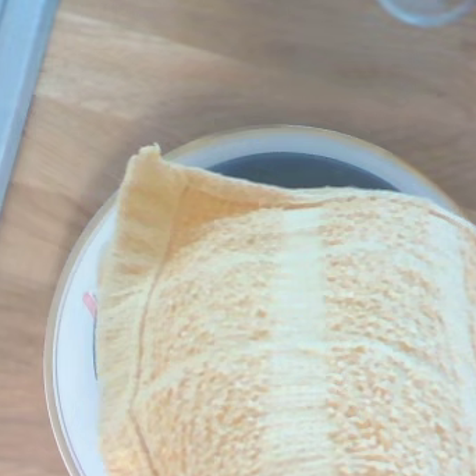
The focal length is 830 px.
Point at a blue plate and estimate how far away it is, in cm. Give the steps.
Pixel: (294, 170)
Edges: (212, 167), (368, 171)
Span in the image = √((368 - 212)² + (171 - 167)²) = 156 px
Physical span ≈ 8.5 cm
Distance from the camera = focal length × physical span / span in the image = 830 × 8.5 / 156 = 45.2 cm
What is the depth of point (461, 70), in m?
0.495
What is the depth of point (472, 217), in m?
0.491
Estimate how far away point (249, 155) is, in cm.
45.5
